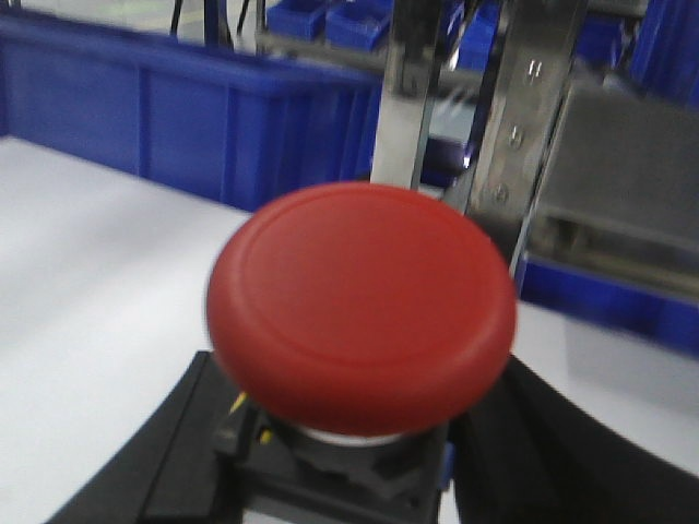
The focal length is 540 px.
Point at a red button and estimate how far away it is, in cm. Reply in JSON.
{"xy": [360, 302], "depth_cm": 7.2}
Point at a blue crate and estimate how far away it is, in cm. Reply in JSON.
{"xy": [224, 126], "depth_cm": 53.2}
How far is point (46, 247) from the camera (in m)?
0.44
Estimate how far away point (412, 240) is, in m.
0.08
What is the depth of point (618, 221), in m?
0.31
